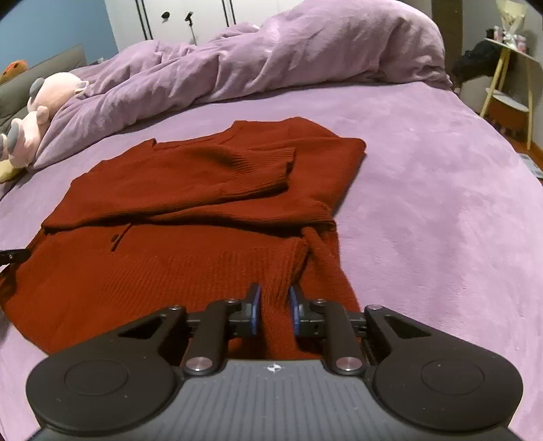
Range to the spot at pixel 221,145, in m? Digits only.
0.293

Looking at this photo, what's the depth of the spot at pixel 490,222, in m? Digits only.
0.170

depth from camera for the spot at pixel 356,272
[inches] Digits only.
6.7

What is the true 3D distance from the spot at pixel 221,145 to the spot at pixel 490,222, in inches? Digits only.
12.1

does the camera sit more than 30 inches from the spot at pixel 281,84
No

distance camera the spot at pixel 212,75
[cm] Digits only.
49.1

